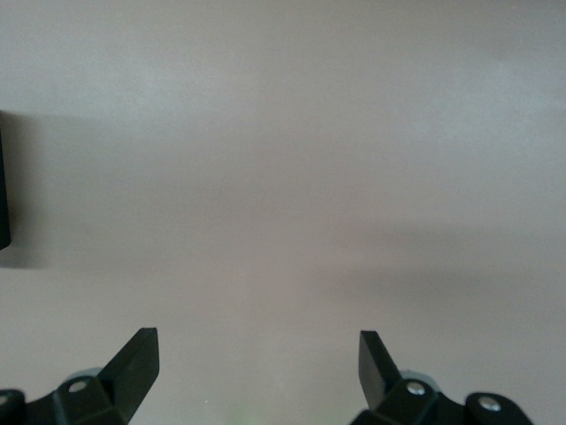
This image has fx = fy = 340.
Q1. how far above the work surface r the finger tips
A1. 39.9 cm

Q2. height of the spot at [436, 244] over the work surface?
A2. 0.0 cm

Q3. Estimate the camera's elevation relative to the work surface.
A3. 54.8 cm

